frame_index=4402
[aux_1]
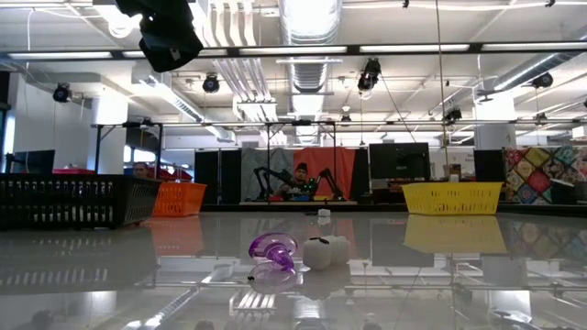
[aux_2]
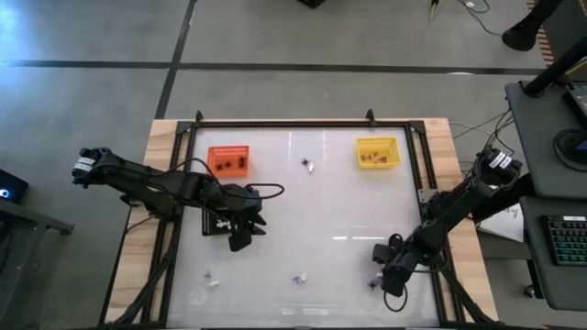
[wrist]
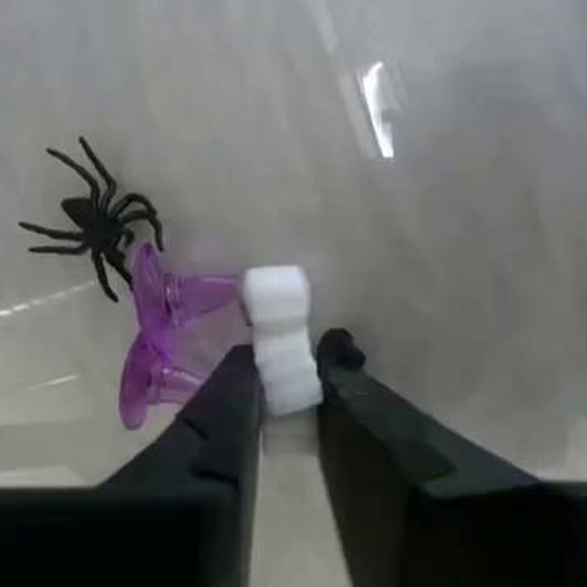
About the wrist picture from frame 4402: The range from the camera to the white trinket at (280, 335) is 9.0 cm.
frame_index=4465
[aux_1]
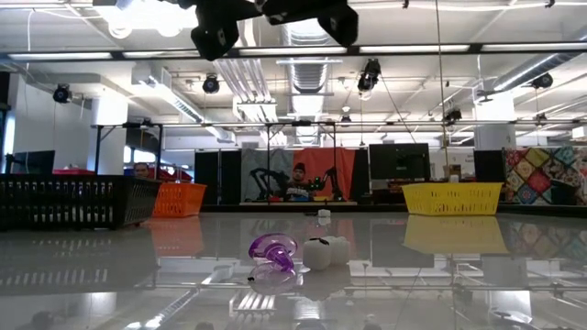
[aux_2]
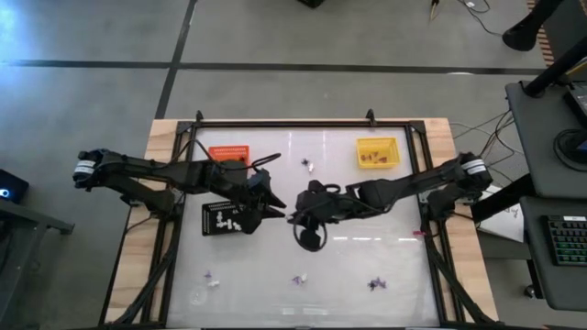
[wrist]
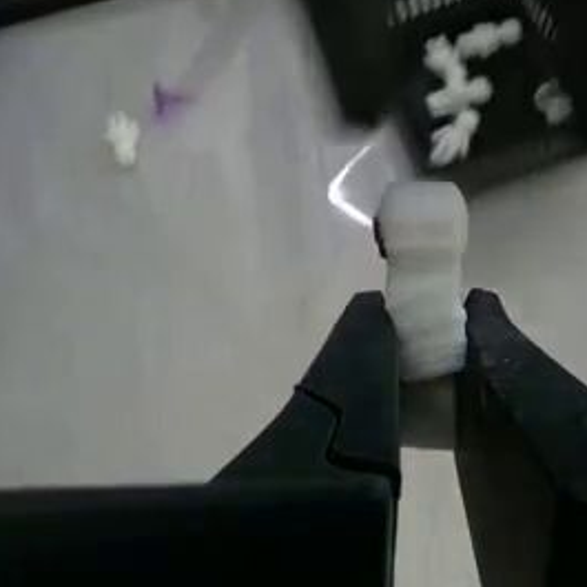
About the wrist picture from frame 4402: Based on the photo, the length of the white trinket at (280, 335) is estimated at 2.5 cm.
